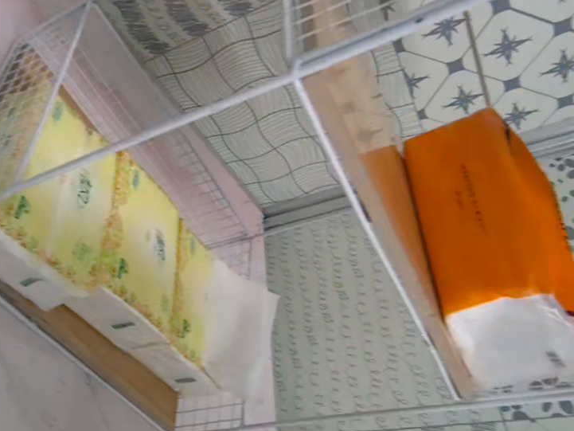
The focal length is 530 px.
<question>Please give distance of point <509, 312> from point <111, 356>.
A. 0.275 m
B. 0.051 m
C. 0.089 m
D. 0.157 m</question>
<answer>A. 0.275 m</answer>
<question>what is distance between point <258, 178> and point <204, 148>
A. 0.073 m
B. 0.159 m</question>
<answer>B. 0.159 m</answer>
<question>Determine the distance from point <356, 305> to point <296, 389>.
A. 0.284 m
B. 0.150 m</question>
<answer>B. 0.150 m</answer>
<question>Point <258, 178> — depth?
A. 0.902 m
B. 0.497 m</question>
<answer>A. 0.902 m</answer>
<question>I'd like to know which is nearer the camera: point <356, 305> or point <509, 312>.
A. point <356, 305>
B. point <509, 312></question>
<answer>B. point <509, 312></answer>
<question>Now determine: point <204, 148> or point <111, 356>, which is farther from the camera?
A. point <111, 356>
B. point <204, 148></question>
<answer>B. point <204, 148></answer>
